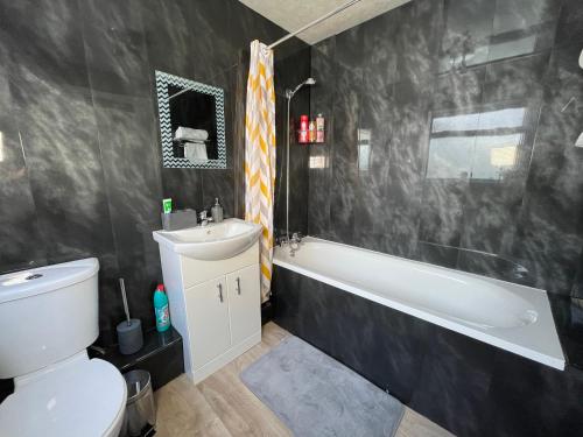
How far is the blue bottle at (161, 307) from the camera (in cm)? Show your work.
Edge pixels: (158, 283), (164, 332)
Physical size ~ 31.0 cm
Apparent size = sqrt((164 - 158)**2 + (332 - 283)**2) = 49 px
Focal length ~ 240 px
Depth = focal length * physical size / apparent size = 240 * 31.0 / 49 = 151.8 cm
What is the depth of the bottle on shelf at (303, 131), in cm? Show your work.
Edge pixels: (303, 114), (303, 143)
Physical size ~ 28.1 cm
Apparent size = 143 - 114 = 29 px
Depth = focal length * physical size / apparent size = 240 * 28.1 / 29 = 232.6 cm
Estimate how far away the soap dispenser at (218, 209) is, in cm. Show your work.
Edge pixels: (215, 197), (218, 222)
Physical size ~ 18.4 cm
Apparent size = sqrt((218 - 215)**2 + (222 - 197)**2) = 25 px
Depth = focal length * physical size / apparent size = 240 * 18.4 / 25 = 176.6 cm
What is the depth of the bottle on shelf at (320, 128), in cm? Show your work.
Edge pixels: (320, 113), (320, 142)
Physical size ~ 28.2 cm
Apparent size = 142 - 113 = 29 px
Depth = focal length * physical size / apparent size = 240 * 28.2 / 29 = 233.4 cm
